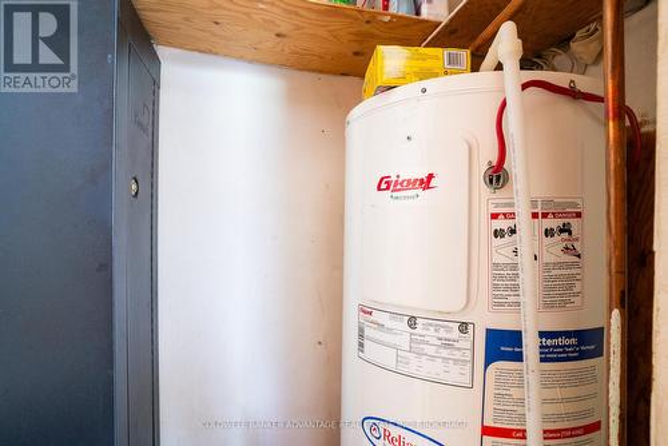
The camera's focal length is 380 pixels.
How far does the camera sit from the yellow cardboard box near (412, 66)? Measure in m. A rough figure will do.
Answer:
0.77
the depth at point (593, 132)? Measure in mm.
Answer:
683
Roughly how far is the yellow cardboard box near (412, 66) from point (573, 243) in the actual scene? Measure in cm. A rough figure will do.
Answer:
45
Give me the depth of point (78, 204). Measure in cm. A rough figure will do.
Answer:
73
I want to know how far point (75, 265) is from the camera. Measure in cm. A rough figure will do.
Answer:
73
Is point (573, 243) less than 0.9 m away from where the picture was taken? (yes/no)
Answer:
yes
